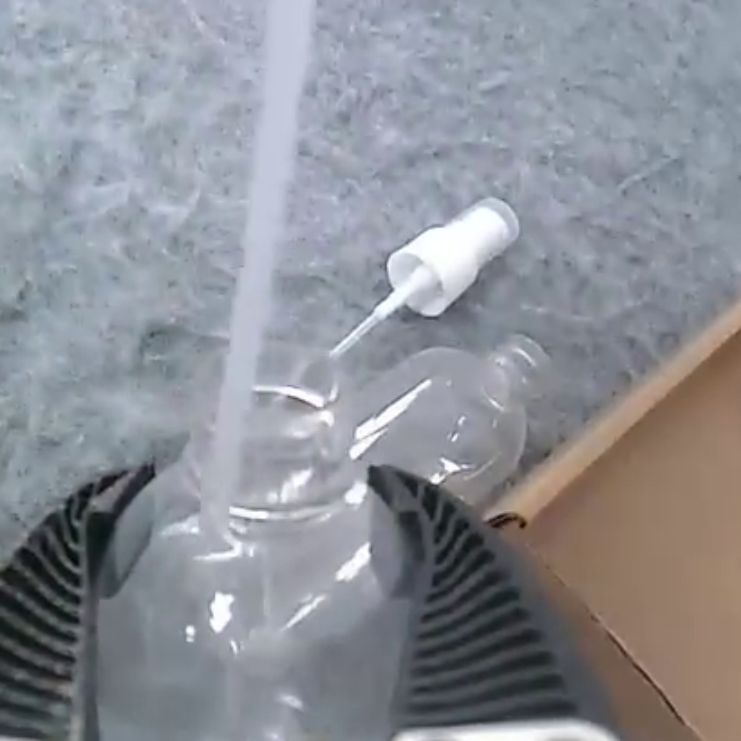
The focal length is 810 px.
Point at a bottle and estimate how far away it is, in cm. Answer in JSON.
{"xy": [440, 416], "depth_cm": 22.5}
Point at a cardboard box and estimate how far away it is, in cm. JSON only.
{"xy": [700, 572], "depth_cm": 25.3}
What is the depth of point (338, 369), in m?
0.248
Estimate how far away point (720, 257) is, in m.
0.299
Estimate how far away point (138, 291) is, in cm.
24.8
